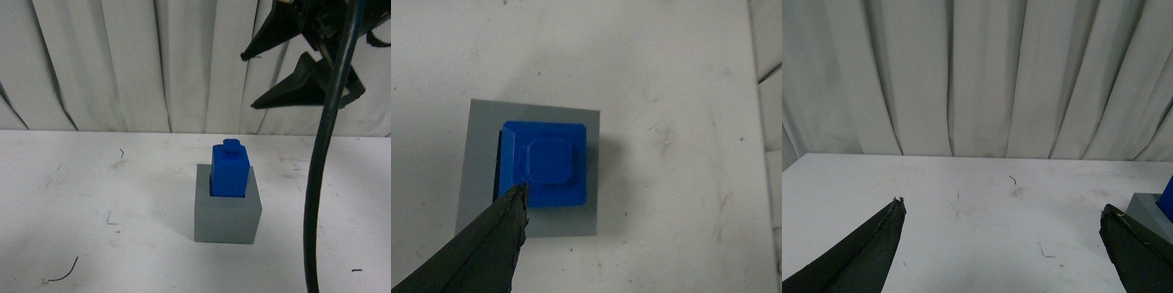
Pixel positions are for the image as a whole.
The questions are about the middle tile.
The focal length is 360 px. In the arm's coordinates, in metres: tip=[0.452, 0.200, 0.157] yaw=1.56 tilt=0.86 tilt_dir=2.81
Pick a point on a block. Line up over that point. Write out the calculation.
Block: pixel (544, 164)
Where the gripper would land: (576, 195)
Offset right in the image ≈ -0.020 m
Offset up in the image ≈ 0.014 m
Image right, in the arm's axes = (cos(yaw), sin(yaw)) = (cos(1.56), sin(1.56)) = (0.011, 1.000)
Image up, in the arm's axes = (-sin(yaw), cos(yaw)) = (-1.000, 0.011)
Move = offset right × image right + offset up × image up = -0.020 × (0.011, 1.000) + 0.014 × (-1.000, 0.011) = (-0.014, -0.020) m
Goal = tip + move = (0.452, 0.200) + (-0.014, -0.020) = (0.438, 0.180) m
Distance to move = √((-0.014)² + (-0.020)²) = 0.024 m
Lined up already (within 0.02 m)? 0.024 ≥ 0.02, so no
